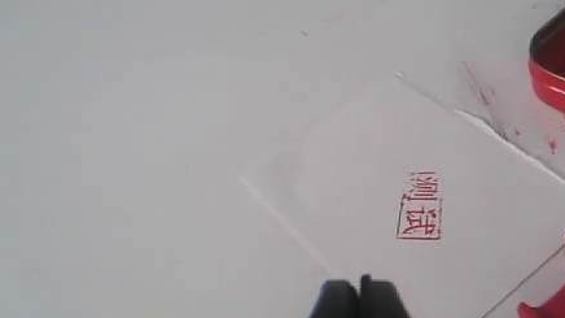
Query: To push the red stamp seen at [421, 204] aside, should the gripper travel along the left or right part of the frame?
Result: right
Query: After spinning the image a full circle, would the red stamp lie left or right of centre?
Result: right
